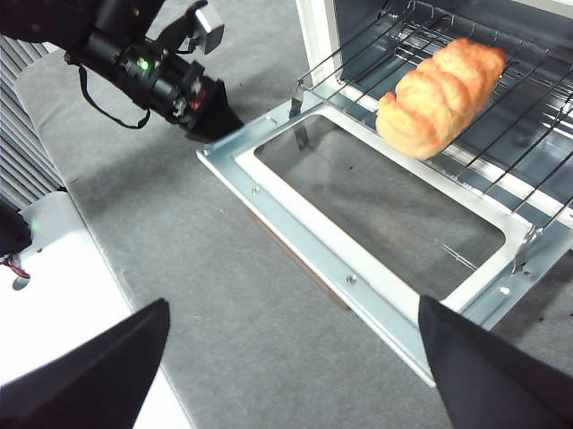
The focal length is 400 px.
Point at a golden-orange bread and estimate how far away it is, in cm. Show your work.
Location: (440, 96)
Edges: (391, 144), (488, 47)
Span in the image = √((488 - 391)² + (144 - 47)²) = 137 px
Actual span ≈ 10.6 cm
Distance from the camera = focal length × actual span / span in the image = 400 × 10.6 / 137 = 30.9 cm
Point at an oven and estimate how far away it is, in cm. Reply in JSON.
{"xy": [464, 227], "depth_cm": 36.0}
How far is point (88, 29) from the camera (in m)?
0.34
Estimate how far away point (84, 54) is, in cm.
34.9
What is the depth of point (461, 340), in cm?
9.5
